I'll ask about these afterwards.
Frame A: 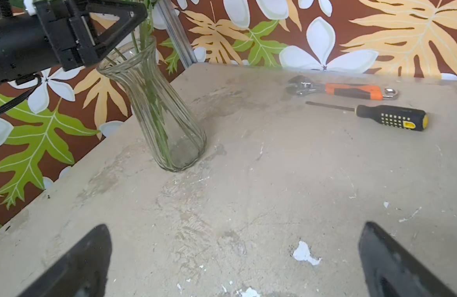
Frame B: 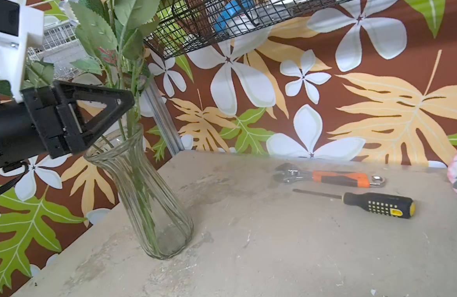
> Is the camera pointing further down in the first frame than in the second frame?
yes
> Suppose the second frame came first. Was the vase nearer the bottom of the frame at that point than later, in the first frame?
yes
